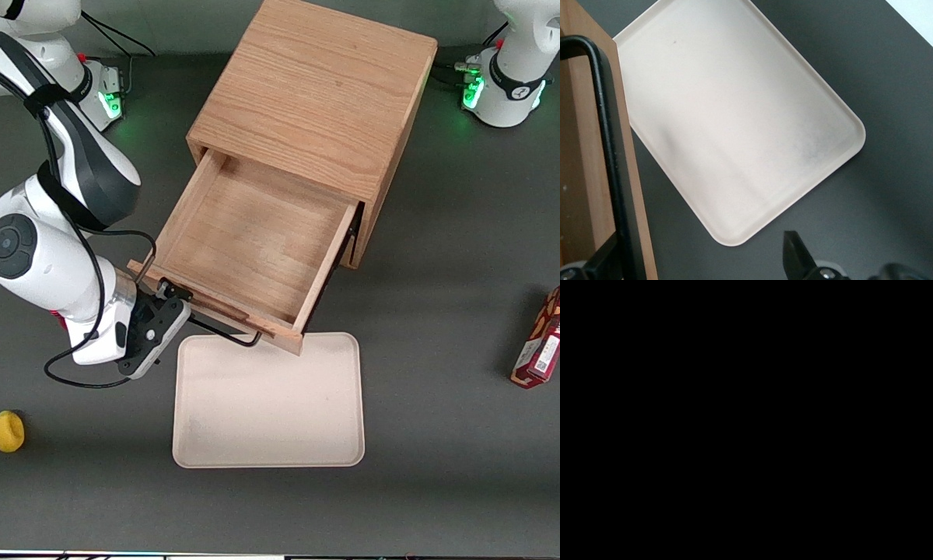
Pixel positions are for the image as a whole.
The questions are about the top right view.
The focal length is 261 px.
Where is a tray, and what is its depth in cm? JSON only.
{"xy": [736, 118], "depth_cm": 37.7}
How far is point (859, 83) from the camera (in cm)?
35.8
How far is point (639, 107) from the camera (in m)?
0.400
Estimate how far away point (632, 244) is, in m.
0.126
